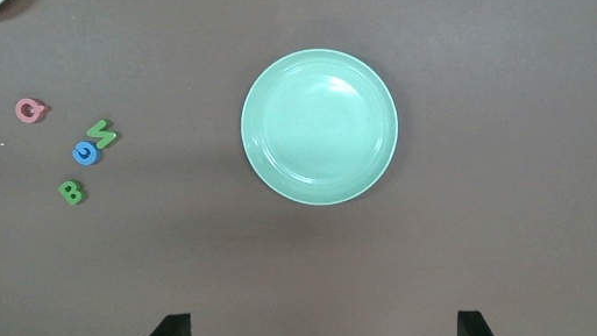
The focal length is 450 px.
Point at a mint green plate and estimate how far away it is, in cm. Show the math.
Position in the image: (318, 124)
Opposite edges: (241, 127), (398, 127)
Apparent size = 398 - 241 = 157 px
Real size ~ 19.9 cm
Depth = focal length * real size / apparent size = 450 * 19.9 / 157 = 57.0 cm
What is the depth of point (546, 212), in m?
0.604
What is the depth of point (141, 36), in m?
0.583
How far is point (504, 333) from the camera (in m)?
0.633
